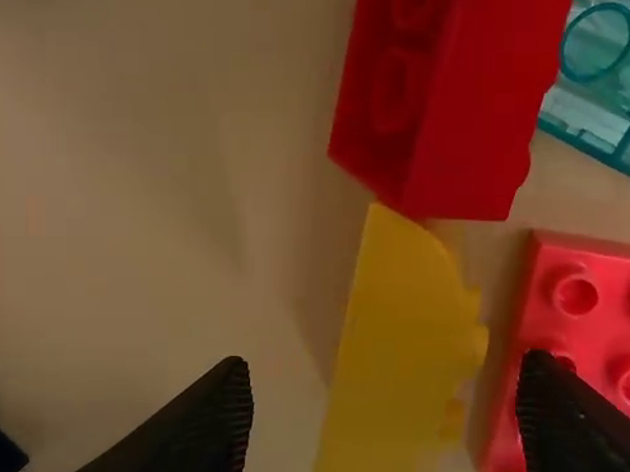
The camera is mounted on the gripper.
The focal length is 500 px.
> Please tell me how far I should go up or down in the gripper's own frame to center on the red block @ (480, 82). A rough figure will do.
6 cm up
> In end-effector terms, how much left/right and up/down until the tool tip points at the pink-red studded block @ (602, 329)? A rough figure will do.
4 cm right; 1 cm up
> In this picture, how far from the camera is the pink-red studded block @ (602, 329)? A rough figure will do.
~10 cm
> Left or right: which way must the jaws travel to line up with the red block @ (480, 82)?
Right
> The red block @ (480, 82) — depth? A rough figure will do.
~7 cm
